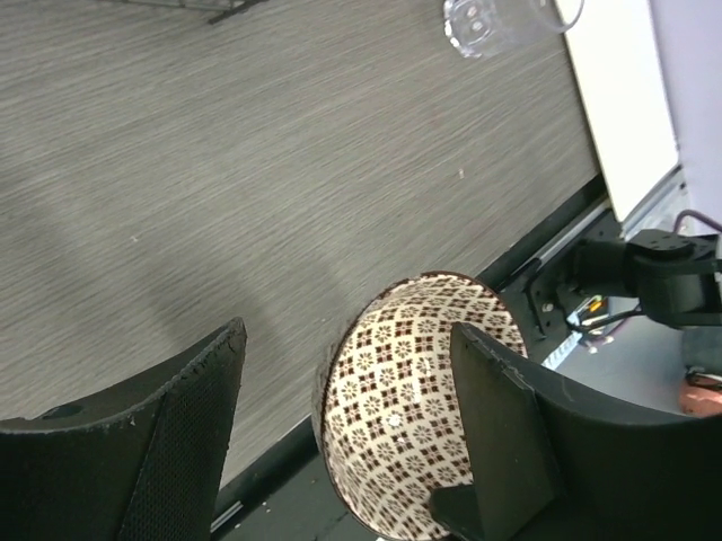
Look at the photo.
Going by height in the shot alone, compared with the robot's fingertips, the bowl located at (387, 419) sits lower.
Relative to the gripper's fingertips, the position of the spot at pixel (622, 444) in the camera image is lower.
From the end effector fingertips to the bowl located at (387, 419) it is 10 cm.
